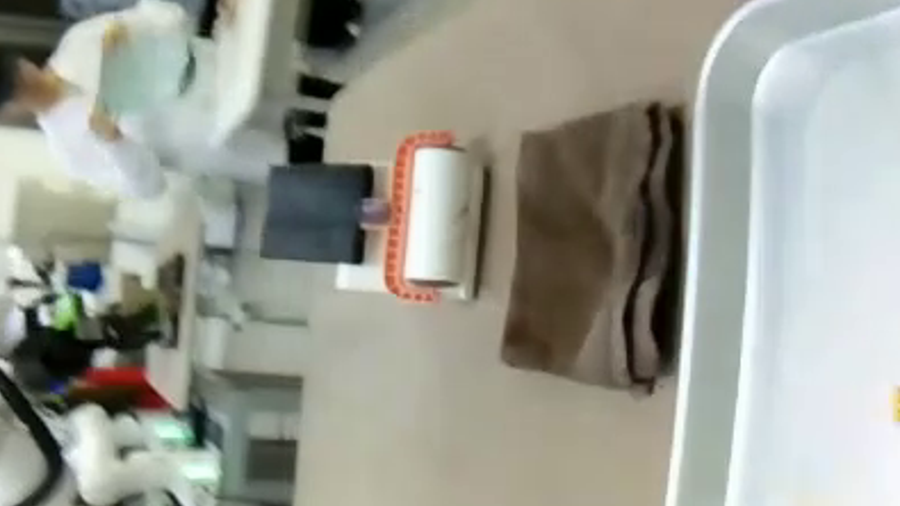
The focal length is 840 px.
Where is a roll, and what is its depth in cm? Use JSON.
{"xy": [438, 169], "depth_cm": 62.6}
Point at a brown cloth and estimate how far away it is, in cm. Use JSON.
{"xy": [595, 210], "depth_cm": 48.4}
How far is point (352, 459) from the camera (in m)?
0.891
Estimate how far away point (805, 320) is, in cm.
34.0
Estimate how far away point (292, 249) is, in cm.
68.1
